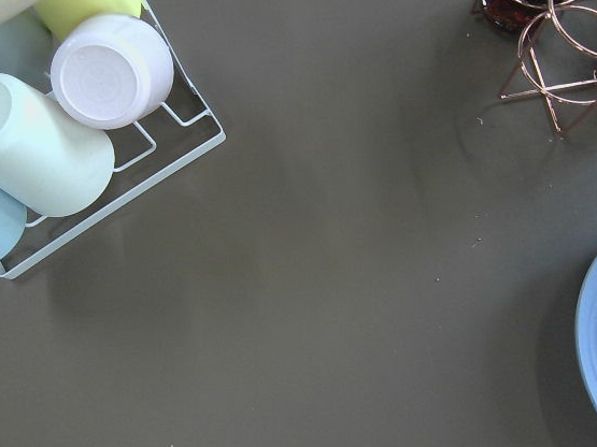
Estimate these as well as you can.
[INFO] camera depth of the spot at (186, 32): 48.1 centimeters
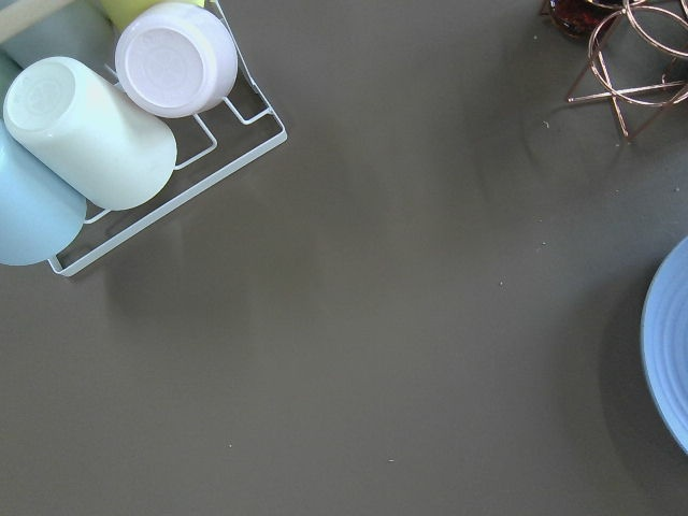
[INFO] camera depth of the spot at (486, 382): 38.6 centimeters
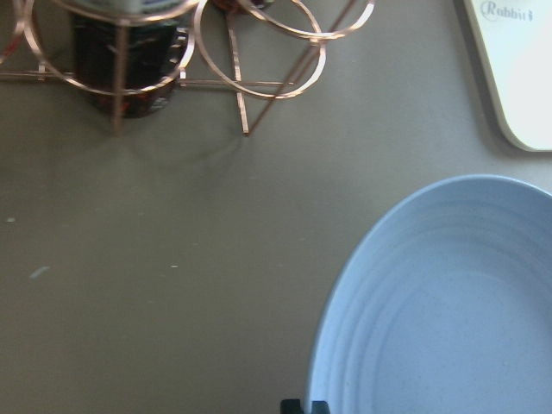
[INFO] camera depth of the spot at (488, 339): 20.1 centimeters
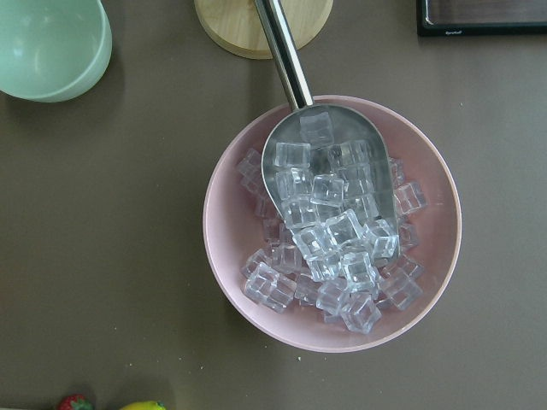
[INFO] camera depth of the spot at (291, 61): 29.1 centimeters
